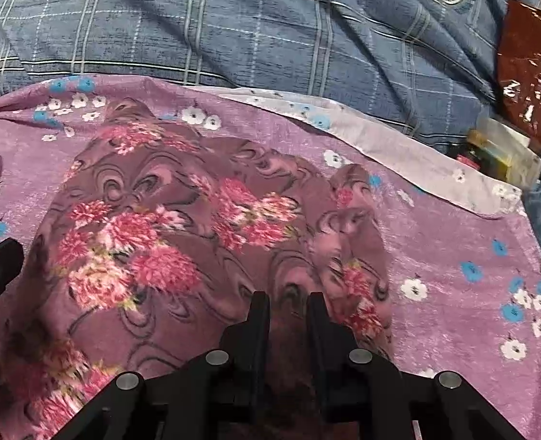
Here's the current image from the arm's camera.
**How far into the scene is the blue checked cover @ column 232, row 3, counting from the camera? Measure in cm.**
28 centimeters

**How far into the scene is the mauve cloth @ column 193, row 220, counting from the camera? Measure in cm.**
15 centimeters

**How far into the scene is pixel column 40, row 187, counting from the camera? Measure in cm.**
21 centimeters

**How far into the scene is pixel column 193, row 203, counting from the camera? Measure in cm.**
16 centimeters

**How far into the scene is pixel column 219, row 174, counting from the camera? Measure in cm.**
19 centimeters

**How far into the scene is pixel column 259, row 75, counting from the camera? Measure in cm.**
32 centimeters

